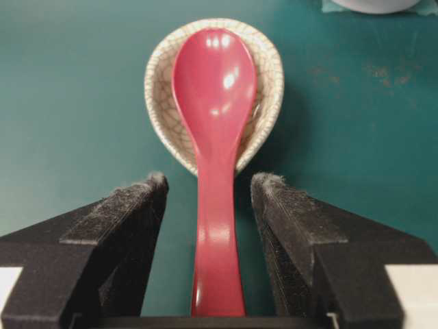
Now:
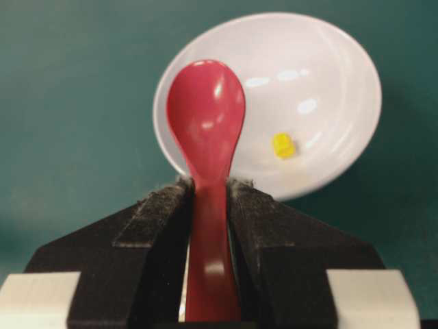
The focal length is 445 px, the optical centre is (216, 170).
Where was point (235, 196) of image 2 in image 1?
on the gripper
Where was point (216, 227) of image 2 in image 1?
moved
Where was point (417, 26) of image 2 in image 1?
out of view
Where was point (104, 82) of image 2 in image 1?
out of view
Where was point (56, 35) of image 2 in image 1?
out of view
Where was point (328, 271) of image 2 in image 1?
on the gripper
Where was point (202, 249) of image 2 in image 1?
moved
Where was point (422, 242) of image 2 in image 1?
out of view
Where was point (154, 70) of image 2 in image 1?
out of view
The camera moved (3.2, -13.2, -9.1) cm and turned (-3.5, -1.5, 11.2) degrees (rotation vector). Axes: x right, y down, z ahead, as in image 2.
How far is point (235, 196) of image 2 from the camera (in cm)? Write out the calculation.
In image 1: it moves with the camera, so can't triangulate
Depth ~ 12.9 cm
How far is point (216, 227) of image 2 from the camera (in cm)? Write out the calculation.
In image 1: it moved, so can't triangulate
Depth ~ 13.6 cm
